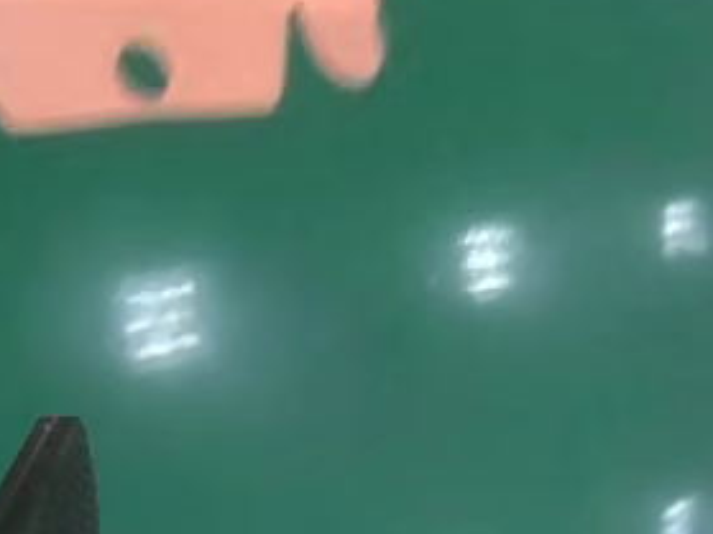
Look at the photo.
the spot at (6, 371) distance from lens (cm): 46
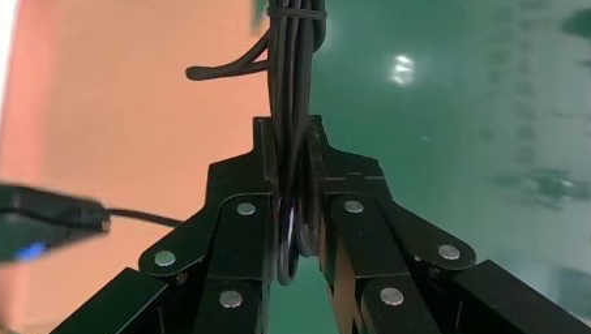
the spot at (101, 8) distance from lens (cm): 39
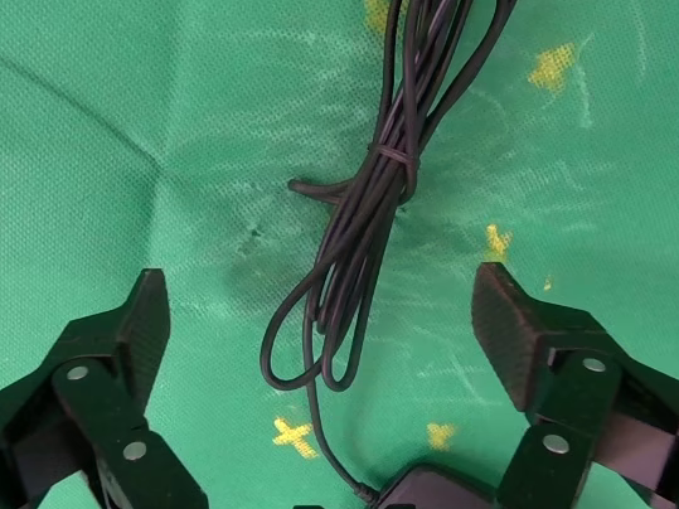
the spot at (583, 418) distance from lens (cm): 9
